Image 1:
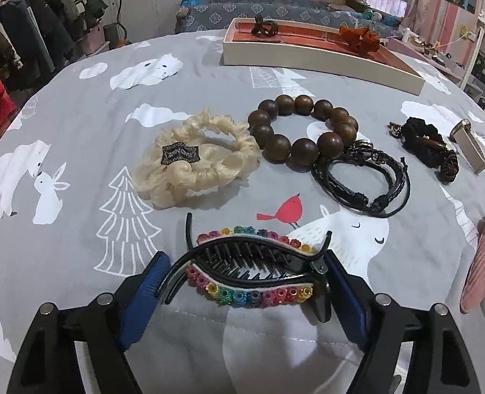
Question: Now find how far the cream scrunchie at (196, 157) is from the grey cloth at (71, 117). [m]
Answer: 0.199

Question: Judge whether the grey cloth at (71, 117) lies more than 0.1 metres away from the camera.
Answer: yes

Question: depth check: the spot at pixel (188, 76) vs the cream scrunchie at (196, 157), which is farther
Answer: spot at pixel (188, 76)

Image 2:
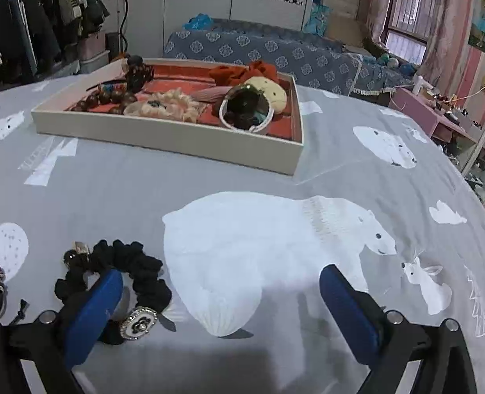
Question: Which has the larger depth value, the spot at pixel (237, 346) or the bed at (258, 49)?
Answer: bed at (258, 49)

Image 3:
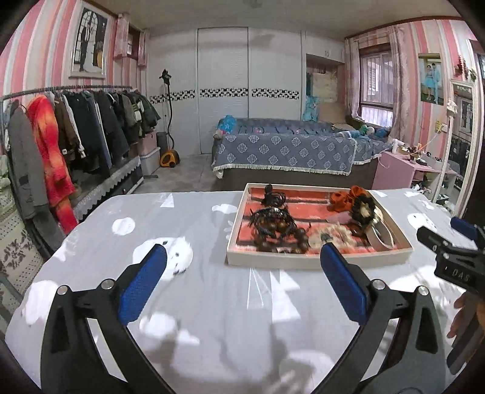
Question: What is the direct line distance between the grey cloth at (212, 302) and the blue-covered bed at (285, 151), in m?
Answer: 1.461

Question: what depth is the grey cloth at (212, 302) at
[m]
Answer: 0.212

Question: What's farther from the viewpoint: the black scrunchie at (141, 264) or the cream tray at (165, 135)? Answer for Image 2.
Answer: cream tray

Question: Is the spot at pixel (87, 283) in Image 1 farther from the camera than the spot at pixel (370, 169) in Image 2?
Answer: no

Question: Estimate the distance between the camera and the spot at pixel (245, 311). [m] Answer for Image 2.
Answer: 0.126

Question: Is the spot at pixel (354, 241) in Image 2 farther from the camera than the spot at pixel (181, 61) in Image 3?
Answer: no

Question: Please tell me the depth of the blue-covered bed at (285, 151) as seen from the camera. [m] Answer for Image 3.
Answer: 1.527

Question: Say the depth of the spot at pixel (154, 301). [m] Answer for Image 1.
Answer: 0.087

